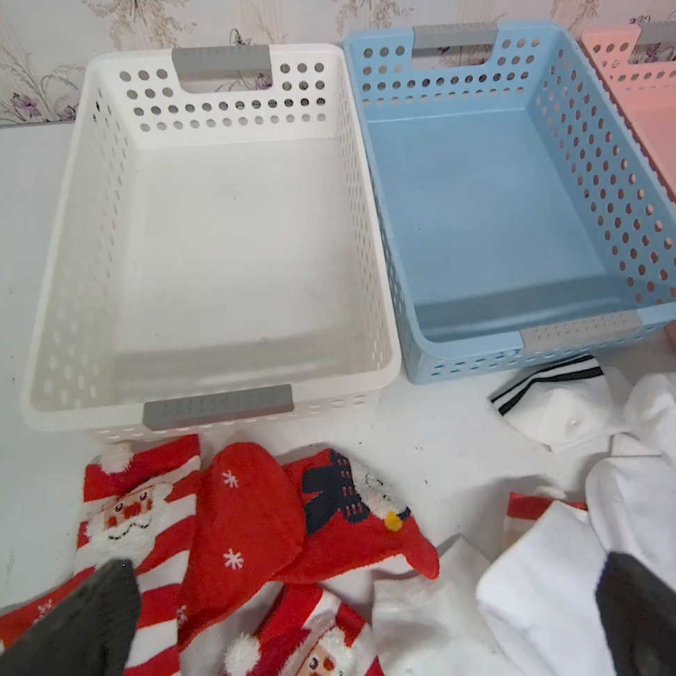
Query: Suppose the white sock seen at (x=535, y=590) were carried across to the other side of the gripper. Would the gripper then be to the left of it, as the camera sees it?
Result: no
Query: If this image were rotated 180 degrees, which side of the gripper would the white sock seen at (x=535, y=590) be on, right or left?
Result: left
